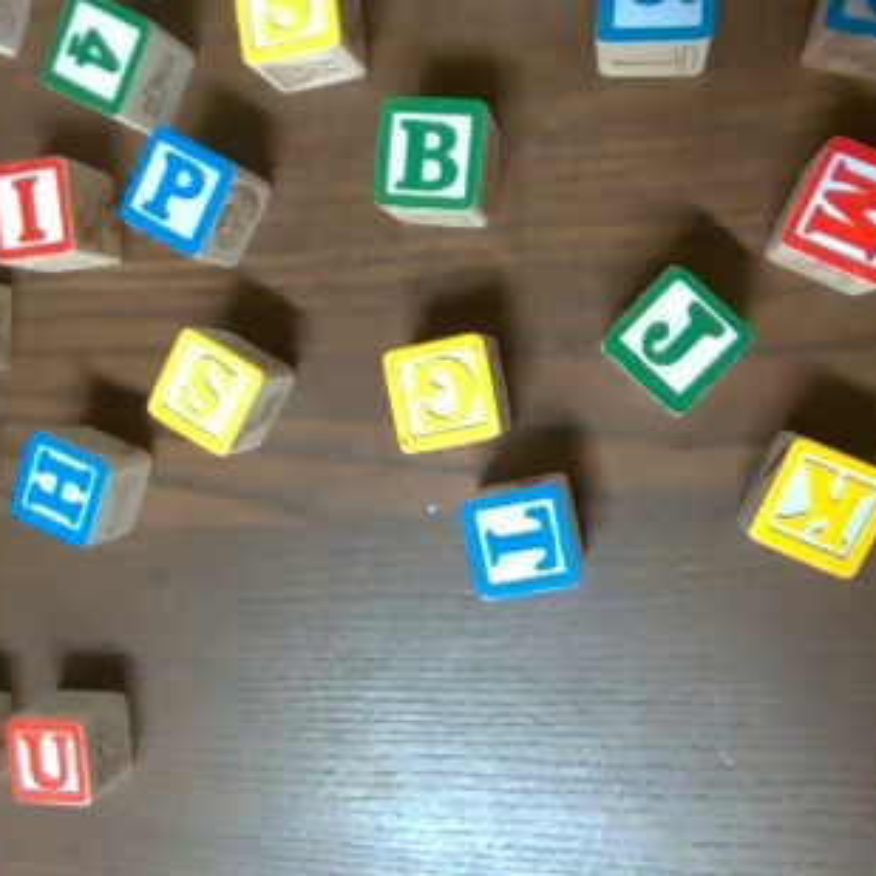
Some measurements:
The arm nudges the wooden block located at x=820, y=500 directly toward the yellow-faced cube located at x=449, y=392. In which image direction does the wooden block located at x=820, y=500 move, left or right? left
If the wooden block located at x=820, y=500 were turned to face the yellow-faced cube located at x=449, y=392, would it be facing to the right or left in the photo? left
